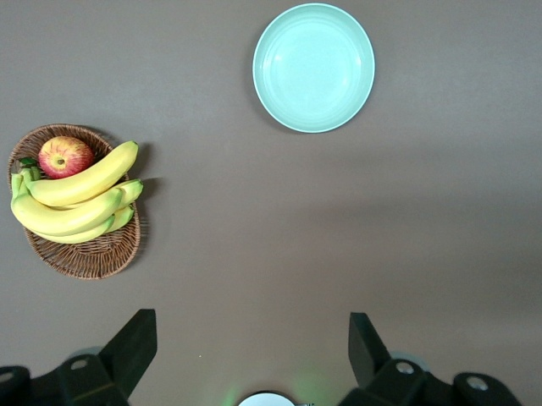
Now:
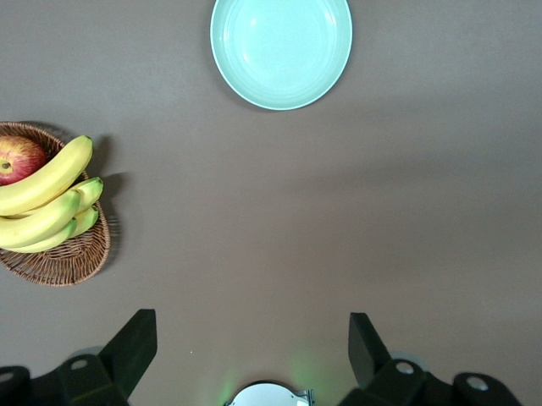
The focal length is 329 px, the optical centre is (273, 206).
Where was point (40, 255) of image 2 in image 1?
[71, 249]
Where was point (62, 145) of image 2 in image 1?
[110, 148]
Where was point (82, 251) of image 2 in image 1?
[111, 248]
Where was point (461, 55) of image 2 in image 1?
[466, 97]
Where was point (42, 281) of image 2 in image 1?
[71, 273]
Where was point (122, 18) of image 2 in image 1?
[177, 44]
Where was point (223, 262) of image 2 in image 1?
[240, 269]
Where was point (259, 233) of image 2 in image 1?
[277, 244]
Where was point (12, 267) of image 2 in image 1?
[45, 258]
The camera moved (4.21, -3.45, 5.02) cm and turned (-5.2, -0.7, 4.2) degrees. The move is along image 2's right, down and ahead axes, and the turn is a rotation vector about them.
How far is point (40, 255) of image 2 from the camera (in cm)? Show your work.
Match in image 1: (71, 249)
Lens distortion: small
Without the rotation = (71, 249) rotated by (5.2, 0.7, -4.2) degrees = (81, 233)
Disparity in x = 81 − 40 = 41 px
Pixels from centre = 81 − 273 = -192 px
Depth = (focal length × move right − pixels from centre × move ahead) ÷ disparity = (329 × 4.21 − (-192) × 5.02) ÷ 41 = (1385.09 − (-963.84)) ÷ 41 = 2348.93 ÷ 41 = 57.3 cm
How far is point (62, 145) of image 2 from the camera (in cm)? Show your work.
Match in image 1: (110, 148)
Lens distortion: small
Without the rotation = (110, 148) rotated by (5.2, 0.7, -4.2) degrees = (107, 129)
Disparity in x = 107 − 62 = 45 px
Pixels from centre = 107 − 273 = -166 px
Depth = (focal length × move right − pixels from centre × move ahead) ÷ disparity = (329 × 4.21 − (-166) × 5.02) ÷ 45 = (1385.09 − (-833.32)) ÷ 45 = 2218.41 ÷ 45 = 49.3 cm
